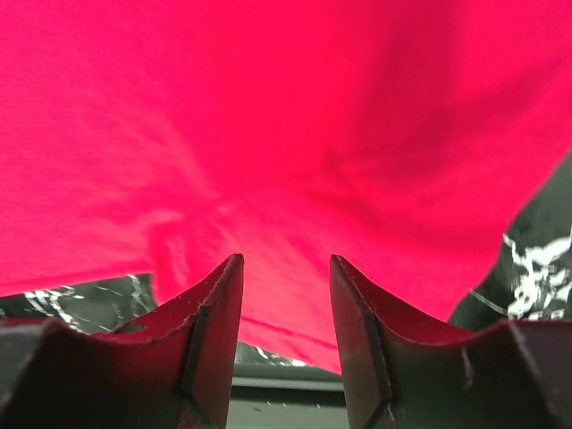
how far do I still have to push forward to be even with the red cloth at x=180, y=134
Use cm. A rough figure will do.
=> 6 cm along the approach axis.
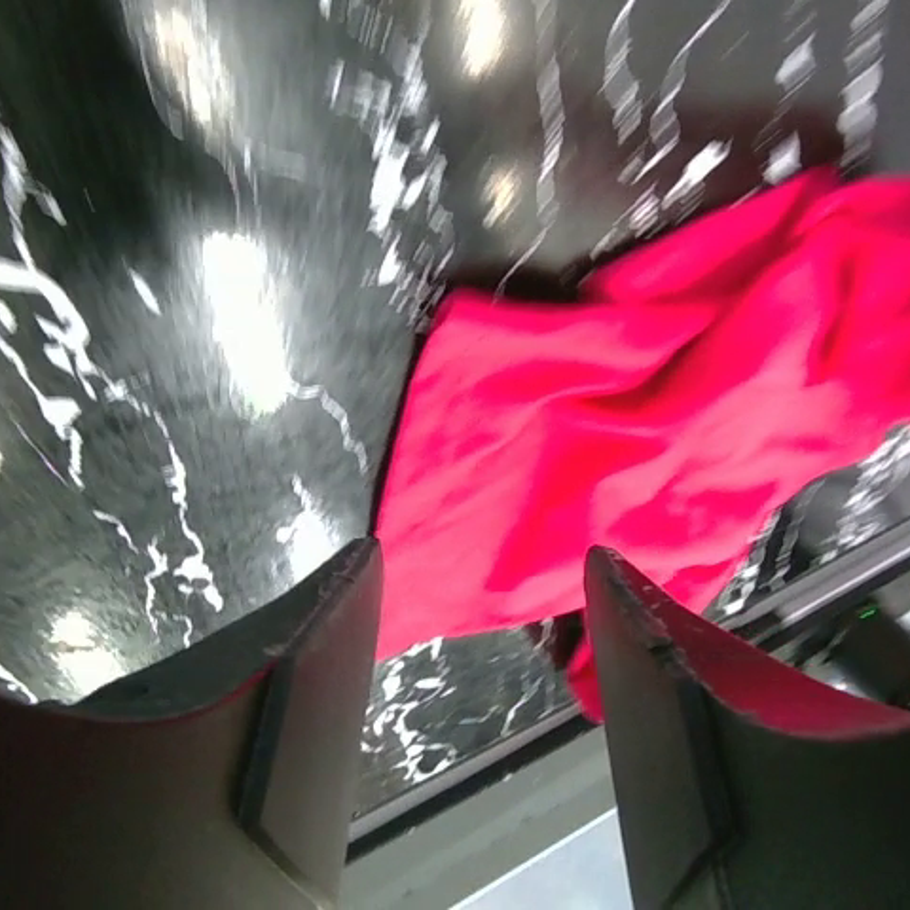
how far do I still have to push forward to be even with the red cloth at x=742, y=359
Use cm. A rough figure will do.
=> 12 cm along the approach axis.
